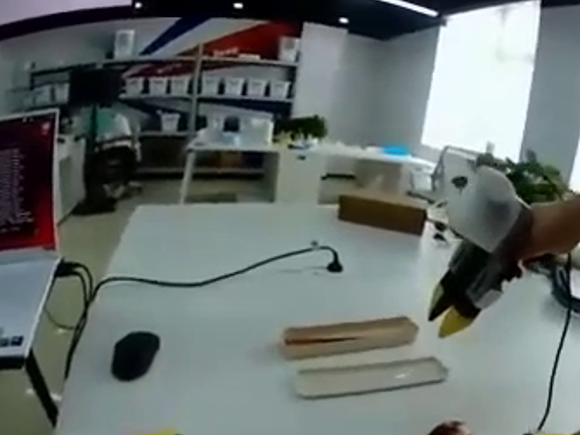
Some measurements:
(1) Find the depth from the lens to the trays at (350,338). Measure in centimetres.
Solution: 58.2 centimetres
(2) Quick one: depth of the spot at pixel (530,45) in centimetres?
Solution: 277.2 centimetres
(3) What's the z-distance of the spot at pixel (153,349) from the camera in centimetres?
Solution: 51.0 centimetres
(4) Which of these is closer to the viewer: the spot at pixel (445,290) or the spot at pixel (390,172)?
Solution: the spot at pixel (445,290)
